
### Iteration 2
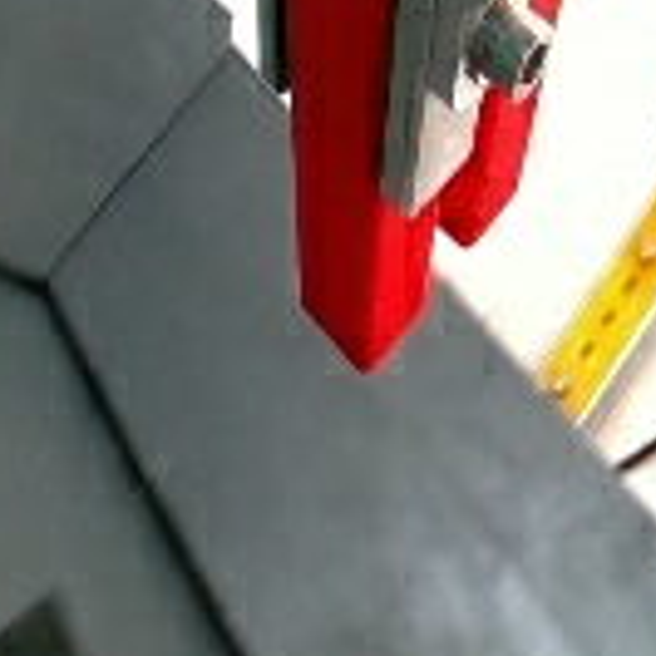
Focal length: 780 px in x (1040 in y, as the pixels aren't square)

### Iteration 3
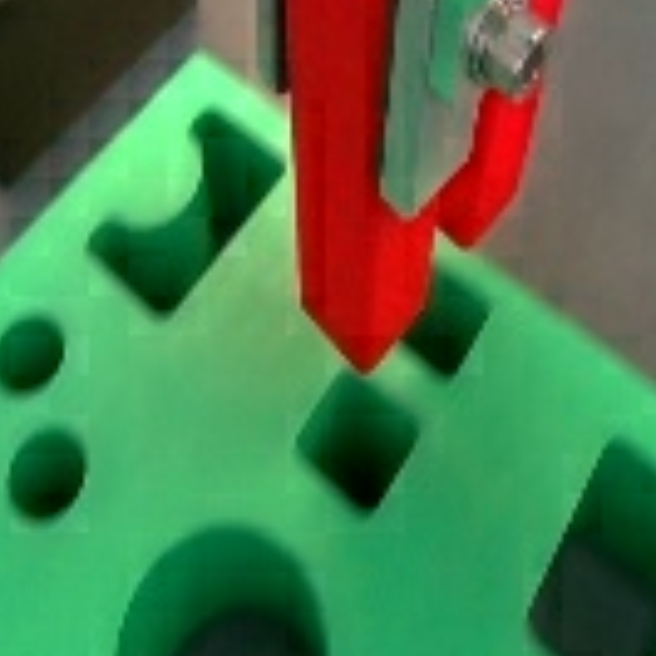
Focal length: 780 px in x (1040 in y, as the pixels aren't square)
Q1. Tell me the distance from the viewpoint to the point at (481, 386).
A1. 22.4 cm

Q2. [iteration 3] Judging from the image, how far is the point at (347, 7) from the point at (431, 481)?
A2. 11.5 cm

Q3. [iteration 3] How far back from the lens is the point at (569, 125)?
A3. 33.4 cm

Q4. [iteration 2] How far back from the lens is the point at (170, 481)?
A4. 37.1 cm

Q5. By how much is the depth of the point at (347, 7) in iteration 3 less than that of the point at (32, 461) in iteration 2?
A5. 20.5 cm

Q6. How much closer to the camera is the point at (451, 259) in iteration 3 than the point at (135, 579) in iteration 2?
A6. 8.7 cm

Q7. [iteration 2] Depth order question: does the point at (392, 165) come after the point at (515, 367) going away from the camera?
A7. no

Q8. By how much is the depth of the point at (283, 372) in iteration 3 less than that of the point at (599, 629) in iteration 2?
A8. 12.7 cm

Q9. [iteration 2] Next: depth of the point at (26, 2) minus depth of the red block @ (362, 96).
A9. 29.5 cm

